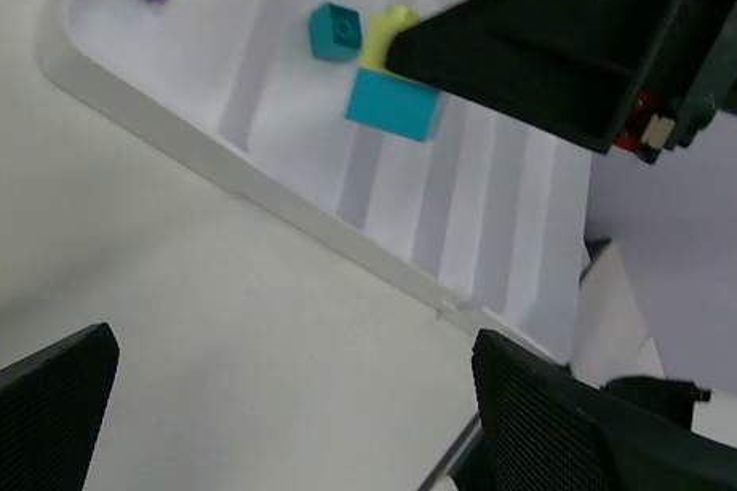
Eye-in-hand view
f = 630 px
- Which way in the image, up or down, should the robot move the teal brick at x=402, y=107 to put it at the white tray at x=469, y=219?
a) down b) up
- a)
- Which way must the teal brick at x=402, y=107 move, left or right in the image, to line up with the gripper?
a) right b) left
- b)
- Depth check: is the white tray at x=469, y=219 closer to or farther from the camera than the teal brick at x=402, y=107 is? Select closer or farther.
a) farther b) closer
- a)
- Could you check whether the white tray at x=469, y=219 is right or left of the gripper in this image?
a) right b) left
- a)
